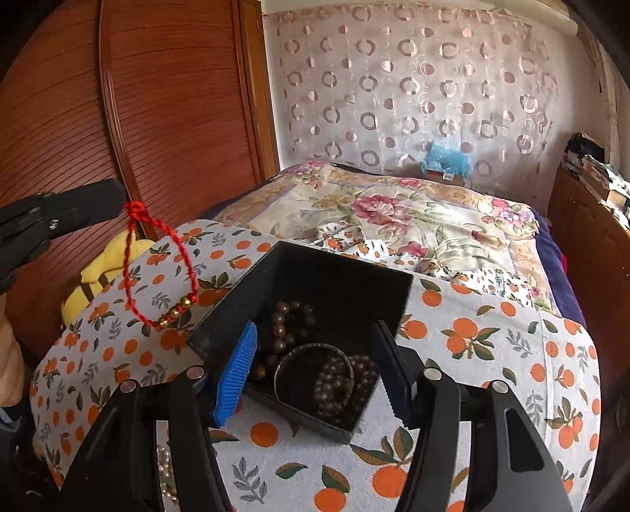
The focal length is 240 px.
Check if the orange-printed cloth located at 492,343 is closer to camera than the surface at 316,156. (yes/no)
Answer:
Yes.
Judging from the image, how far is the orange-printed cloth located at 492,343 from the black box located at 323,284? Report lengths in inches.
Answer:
About 6.9 in apart.
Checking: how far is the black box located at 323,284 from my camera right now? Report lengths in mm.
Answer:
Looks like 218 mm.
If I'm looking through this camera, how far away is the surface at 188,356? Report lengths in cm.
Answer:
I'd estimate 20.1 cm.
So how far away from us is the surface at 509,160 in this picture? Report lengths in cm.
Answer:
Around 123.0 cm.
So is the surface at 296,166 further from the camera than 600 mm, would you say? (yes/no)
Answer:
Yes.
